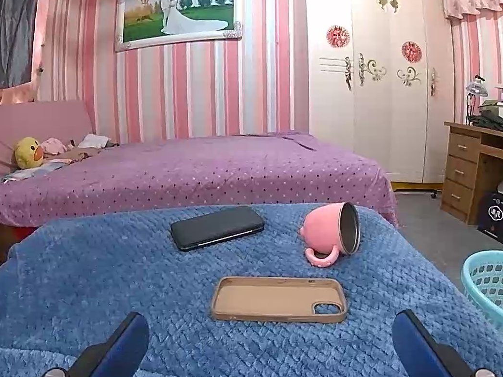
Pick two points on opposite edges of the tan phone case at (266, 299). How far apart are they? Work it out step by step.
Real size ≈ 15.3 cm
Endpoints: (212, 298), (347, 301)
Apparent size = sqrt((347 - 212)^2 + (301 - 298)^2) = 135 px
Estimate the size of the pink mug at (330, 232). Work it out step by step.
Real size ≈ 7.9 cm
Endpoints: (324, 206), (337, 259)
Apparent size = sqrt((337 - 324)^2 + (259 - 206)^2) = 55 px
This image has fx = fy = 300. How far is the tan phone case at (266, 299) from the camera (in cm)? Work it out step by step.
Depth = focal length * real size / apparent size = 300 * 15.3 / 135 = 34.0 cm
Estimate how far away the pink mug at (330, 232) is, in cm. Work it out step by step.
Depth = focal length * real size / apparent size = 300 * 7.9 / 55 = 43.1 cm
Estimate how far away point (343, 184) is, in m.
1.144
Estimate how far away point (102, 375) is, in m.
0.069
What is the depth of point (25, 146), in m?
1.414
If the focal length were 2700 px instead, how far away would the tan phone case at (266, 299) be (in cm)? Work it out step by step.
Depth = focal length * real size / apparent size = 2700 * 15.3 / 135 = 306.0 cm
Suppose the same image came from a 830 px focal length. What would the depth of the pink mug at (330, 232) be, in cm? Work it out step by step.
Depth = focal length * real size / apparent size = 830 * 7.9 / 55 = 119.2 cm
